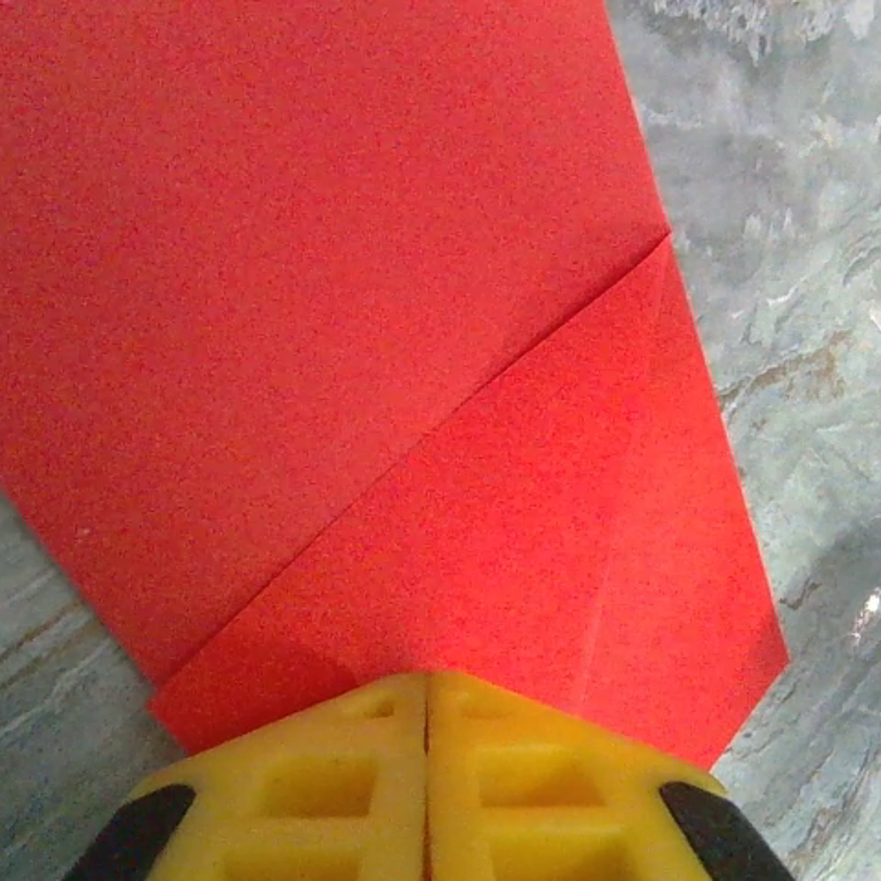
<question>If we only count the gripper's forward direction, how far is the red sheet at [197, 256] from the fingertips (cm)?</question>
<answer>~0.6 cm</answer>
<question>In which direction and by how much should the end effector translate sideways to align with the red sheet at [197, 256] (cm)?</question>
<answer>left by 2.4 cm</answer>
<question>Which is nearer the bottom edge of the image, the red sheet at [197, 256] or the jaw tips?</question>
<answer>the jaw tips</answer>
